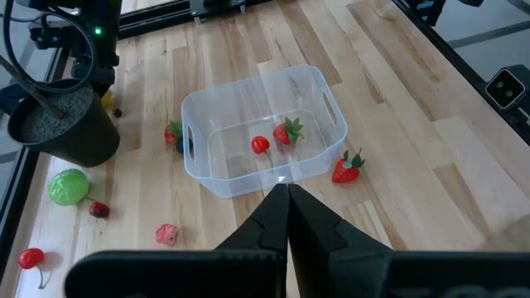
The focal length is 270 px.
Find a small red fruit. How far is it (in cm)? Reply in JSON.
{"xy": [260, 144], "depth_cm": 38.8}
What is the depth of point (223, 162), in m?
0.40
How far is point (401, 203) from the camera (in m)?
0.33
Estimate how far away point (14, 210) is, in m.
0.39
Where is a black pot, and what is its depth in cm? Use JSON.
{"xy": [85, 146], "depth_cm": 38.6}
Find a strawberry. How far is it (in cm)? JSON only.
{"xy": [346, 168], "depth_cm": 34.8}
